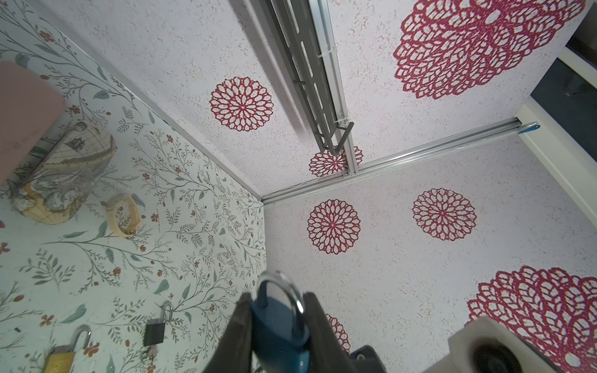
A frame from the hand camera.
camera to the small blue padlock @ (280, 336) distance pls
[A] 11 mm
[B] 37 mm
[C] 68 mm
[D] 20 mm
C
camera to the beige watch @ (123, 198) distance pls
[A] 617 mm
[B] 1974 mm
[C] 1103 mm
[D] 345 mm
D
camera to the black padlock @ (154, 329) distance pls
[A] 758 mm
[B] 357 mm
B
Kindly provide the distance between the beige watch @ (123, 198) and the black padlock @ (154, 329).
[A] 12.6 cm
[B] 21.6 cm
B
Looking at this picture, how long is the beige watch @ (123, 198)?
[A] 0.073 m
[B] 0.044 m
A
